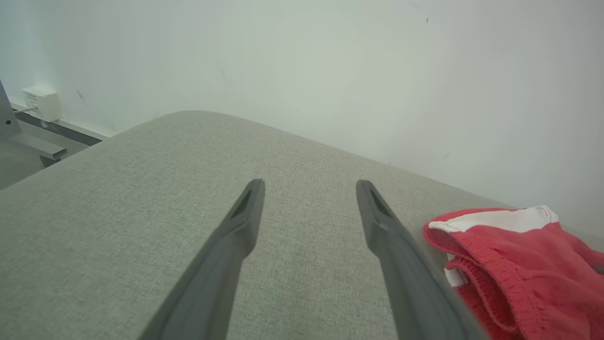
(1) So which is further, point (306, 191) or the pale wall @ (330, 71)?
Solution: the pale wall @ (330, 71)
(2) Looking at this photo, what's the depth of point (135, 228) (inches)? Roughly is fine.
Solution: 7 inches
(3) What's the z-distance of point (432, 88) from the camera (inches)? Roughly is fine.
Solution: 19 inches
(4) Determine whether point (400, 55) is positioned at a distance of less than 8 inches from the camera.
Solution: no
